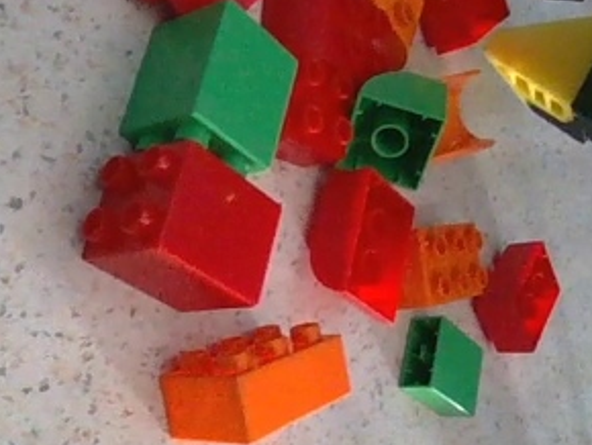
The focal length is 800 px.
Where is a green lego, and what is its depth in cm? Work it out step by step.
Pixel: (217, 78)
Edges: (140, 64), (289, 101)
Apparent span = √((289 - 140)² + (101 - 64)²) = 154 px
Physical span ≈ 4.4 cm
Depth = focal length × physical span / apparent span = 800 × 4.4 / 154 = 22.9 cm
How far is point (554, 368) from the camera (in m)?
0.449
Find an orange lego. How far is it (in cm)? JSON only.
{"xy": [239, 388], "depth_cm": 21.0}
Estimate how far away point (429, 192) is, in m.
0.356
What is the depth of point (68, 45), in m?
0.214
